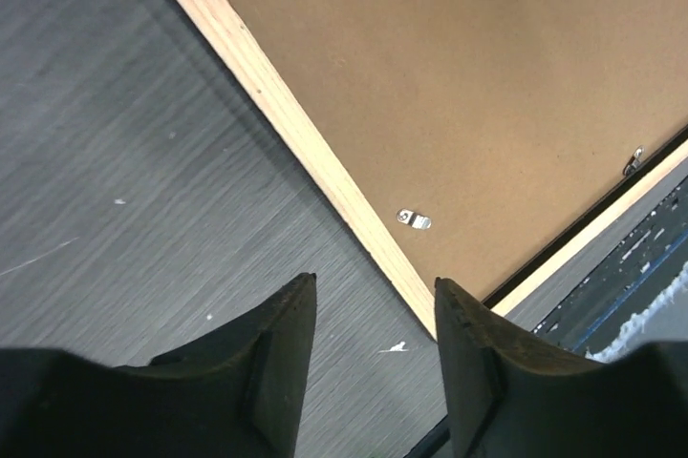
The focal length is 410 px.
Q1. fingertips to the brown backing board at (465,104), forward component along the gripper's pointing direction only? In cm, please. Roughly is fine.
A1. 11 cm

Q2. The brown backing board at (465,104) on the left side of the tool?
A2. No

